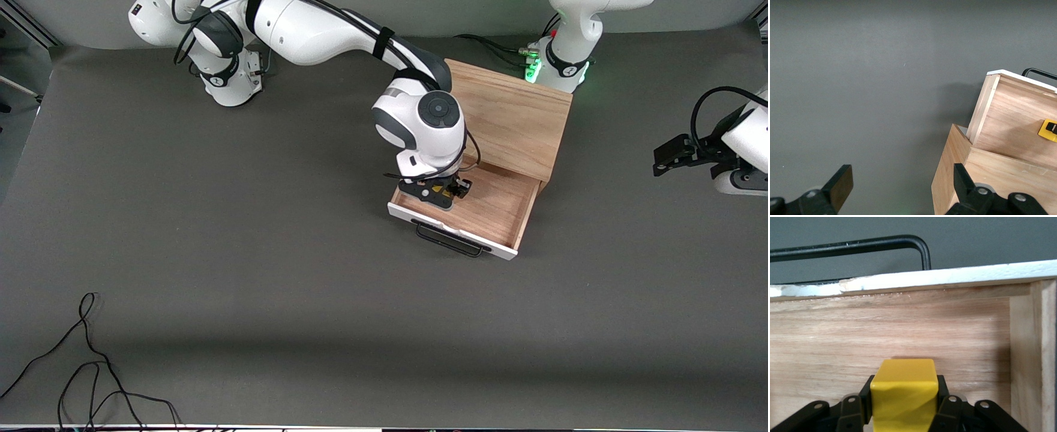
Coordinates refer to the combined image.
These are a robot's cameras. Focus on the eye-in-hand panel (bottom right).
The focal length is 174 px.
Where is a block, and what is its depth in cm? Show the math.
Location: (904, 395)
Opposite edges: (871, 395), (937, 395)
Size in the image = 937 - 871 = 66 px
Real size ≈ 4.7 cm
Distance = focal length * real size / size in the image = 174 * 4.7 / 66 = 12.4 cm
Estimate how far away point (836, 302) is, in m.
0.141
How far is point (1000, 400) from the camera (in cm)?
17.6
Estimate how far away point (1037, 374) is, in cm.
12.3
